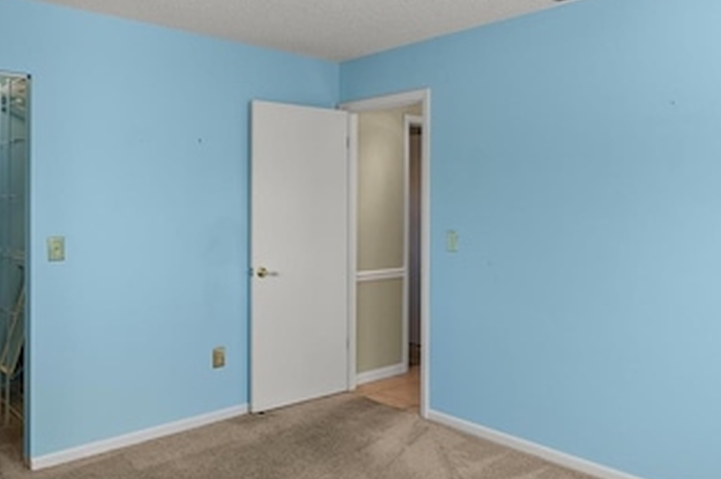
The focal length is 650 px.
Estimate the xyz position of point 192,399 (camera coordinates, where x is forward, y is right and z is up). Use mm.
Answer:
(4101, -1030, -973)

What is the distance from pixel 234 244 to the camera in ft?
13.9

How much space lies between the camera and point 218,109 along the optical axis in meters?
4.13

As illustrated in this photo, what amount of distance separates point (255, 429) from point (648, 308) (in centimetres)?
237

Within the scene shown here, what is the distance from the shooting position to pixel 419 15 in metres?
3.57

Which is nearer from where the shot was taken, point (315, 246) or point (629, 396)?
point (629, 396)

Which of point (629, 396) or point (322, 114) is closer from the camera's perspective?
point (629, 396)

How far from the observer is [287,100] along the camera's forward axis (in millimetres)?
4518

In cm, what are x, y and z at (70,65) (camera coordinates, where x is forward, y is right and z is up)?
(350, -156, 94)

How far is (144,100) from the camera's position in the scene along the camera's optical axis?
379cm

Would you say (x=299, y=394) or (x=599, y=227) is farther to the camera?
(x=299, y=394)

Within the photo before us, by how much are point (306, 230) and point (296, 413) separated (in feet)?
3.99

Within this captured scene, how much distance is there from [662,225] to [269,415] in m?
2.67

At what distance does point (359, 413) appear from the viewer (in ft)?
14.3

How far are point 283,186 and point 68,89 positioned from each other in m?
1.44

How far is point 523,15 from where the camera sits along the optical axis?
3.54 metres

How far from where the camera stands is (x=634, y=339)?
3.15 metres

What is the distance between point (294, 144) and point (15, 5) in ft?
5.93

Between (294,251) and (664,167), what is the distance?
2.42m

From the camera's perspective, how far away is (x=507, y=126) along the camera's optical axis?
367 centimetres

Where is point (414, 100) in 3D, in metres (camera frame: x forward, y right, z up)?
(4.25, 0.36, 0.92)
